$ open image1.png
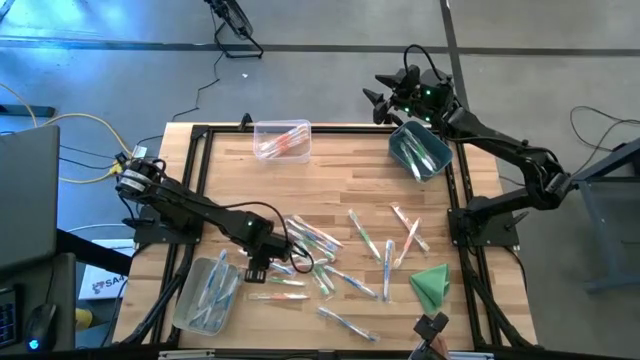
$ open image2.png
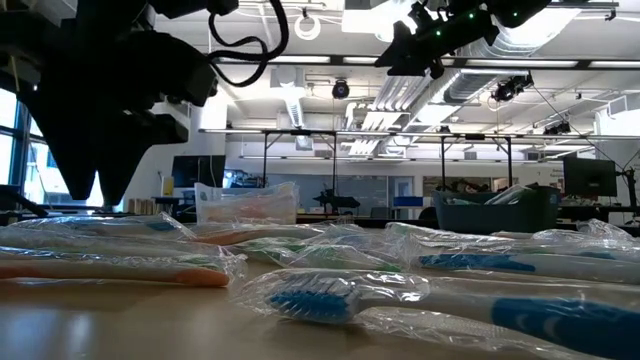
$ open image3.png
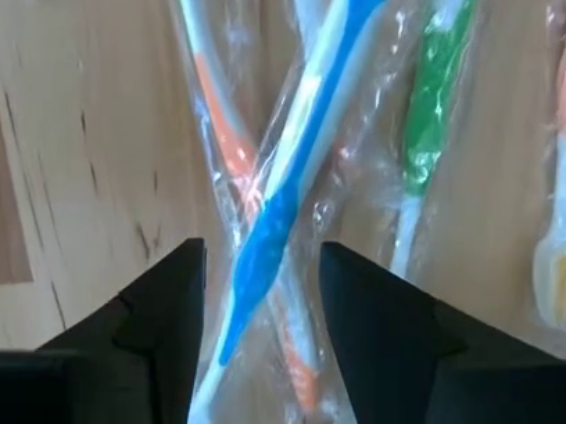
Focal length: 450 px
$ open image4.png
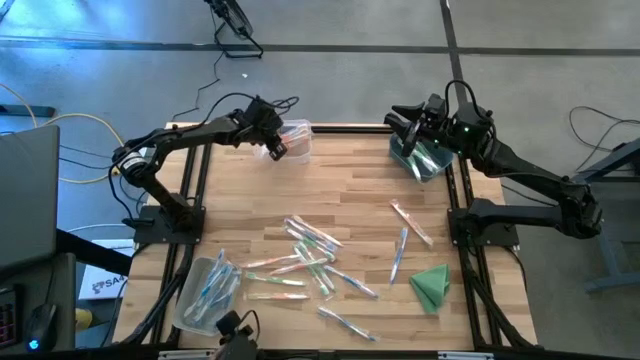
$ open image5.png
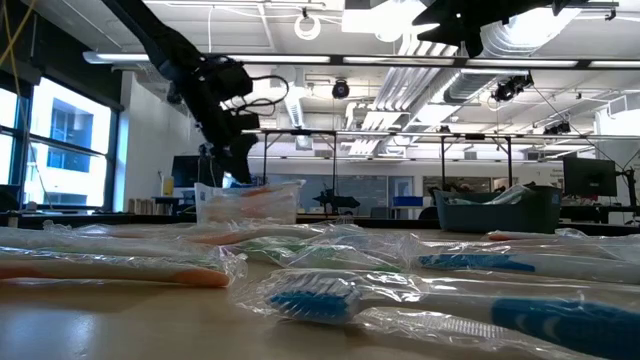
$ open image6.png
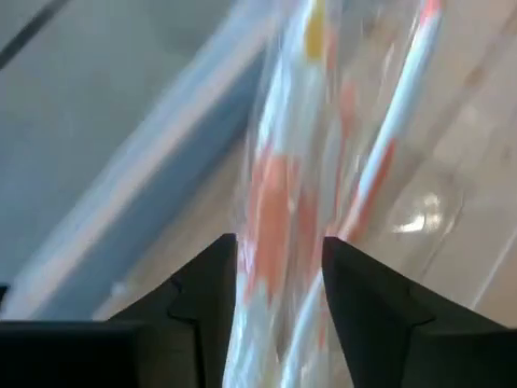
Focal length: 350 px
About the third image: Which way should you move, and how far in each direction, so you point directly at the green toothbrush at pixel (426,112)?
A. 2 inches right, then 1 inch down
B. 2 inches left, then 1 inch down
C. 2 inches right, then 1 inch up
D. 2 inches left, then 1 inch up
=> C. 2 inches right, then 1 inch up
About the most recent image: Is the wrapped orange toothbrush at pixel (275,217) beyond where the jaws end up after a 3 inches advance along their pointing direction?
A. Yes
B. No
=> B. No
